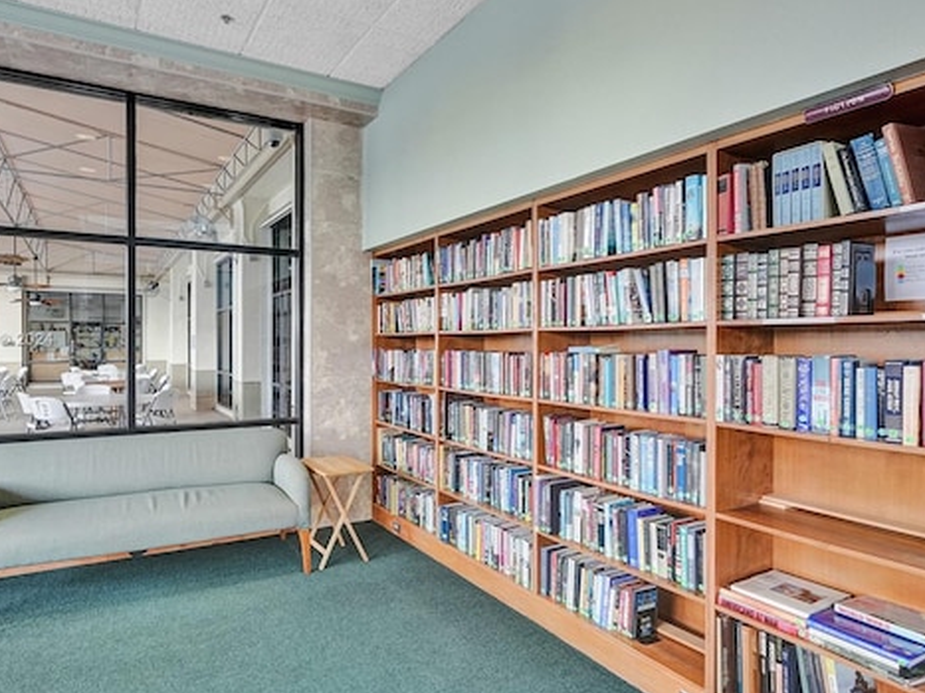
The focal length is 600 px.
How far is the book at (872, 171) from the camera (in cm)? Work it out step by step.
Endpoints: (859, 137), (883, 208)
True size ~ 23.8 cm
Apparent size = sqrt((883 - 859)**2 + (208 - 137)**2) = 75 px
Depth = focal length * true size / apparent size = 600 * 23.8 / 75 = 190.4 cm
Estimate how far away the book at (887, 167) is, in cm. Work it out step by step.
Endpoints: (879, 137), (897, 206)
True size ~ 21.7 cm
Apparent size = sqrt((897 - 879)**2 + (206 - 137)**2) = 71 px
Depth = focal length * true size / apparent size = 600 * 21.7 / 71 = 183.4 cm
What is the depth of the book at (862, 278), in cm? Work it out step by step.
Endpoints: (863, 242), (861, 315)
True size ~ 23.8 cm
Apparent size = sqrt((863 - 861)**2 + (315 - 242)**2) = 73 px
Depth = focal length * true size / apparent size = 600 * 23.8 / 73 = 195.6 cm
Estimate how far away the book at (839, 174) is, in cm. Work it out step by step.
Endpoints: (829, 141), (845, 215)
True size ~ 24.4 cm
Apparent size = sqrt((845 - 829)**2 + (215 - 141)**2) = 76 px
Depth = focal length * true size / apparent size = 600 * 24.4 / 76 = 192.6 cm
